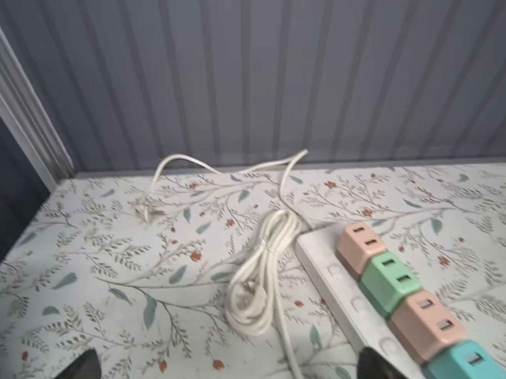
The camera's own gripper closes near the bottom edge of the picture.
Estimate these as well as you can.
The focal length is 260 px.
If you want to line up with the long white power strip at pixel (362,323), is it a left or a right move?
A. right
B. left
A. right
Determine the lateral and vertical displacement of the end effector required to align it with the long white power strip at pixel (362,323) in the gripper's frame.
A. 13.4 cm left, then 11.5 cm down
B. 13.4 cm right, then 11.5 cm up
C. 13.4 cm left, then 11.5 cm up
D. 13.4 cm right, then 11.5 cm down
D. 13.4 cm right, then 11.5 cm down
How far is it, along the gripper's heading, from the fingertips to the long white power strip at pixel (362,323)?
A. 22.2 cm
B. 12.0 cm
B. 12.0 cm
